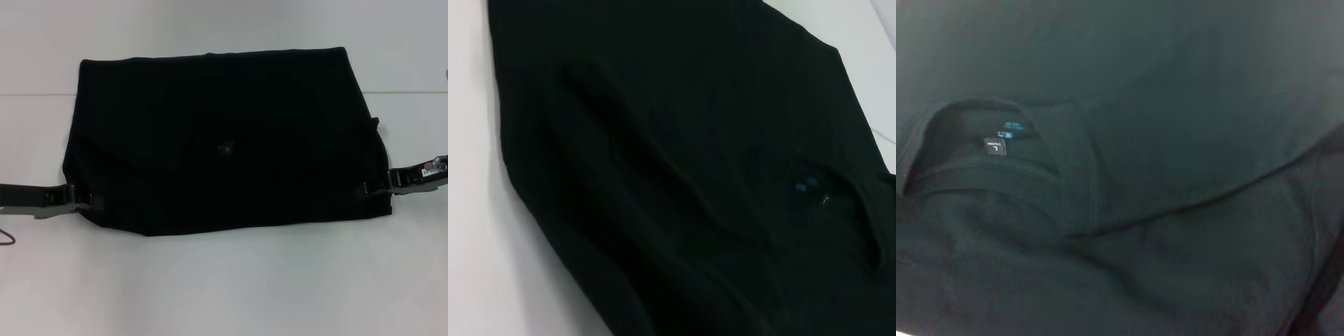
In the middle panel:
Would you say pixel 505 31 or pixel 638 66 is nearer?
pixel 505 31

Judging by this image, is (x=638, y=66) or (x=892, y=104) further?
(x=892, y=104)

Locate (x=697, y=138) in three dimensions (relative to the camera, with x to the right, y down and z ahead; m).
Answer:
(0.022, -0.023, 0.307)

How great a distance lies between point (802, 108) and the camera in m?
0.451

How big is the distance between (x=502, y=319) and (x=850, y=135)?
445 millimetres

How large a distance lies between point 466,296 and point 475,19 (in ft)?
0.467

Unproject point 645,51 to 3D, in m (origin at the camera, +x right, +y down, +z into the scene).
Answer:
(-0.016, -0.088, 0.316)

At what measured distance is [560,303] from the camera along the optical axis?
0.625ft

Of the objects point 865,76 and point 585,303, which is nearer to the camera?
point 585,303

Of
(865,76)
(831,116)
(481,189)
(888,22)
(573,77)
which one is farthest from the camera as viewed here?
(888,22)

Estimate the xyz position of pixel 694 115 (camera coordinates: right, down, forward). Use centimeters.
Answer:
(2.0, -4.1, 32.0)

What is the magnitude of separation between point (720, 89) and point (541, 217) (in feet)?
0.696

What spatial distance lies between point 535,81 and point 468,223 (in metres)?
0.088

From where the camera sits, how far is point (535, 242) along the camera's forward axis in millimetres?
195

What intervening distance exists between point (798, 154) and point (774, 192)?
6.8 centimetres

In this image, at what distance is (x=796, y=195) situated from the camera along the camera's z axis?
365 mm

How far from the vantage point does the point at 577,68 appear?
0.826 feet

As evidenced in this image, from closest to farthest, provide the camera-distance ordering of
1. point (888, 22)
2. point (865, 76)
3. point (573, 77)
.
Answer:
point (573, 77), point (865, 76), point (888, 22)

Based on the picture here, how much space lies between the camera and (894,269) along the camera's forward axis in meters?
0.415

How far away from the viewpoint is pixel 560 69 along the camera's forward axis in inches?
9.71

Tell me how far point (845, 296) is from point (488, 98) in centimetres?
29.7

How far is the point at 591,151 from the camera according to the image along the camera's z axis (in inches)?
9.06

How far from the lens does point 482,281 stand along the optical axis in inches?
6.79
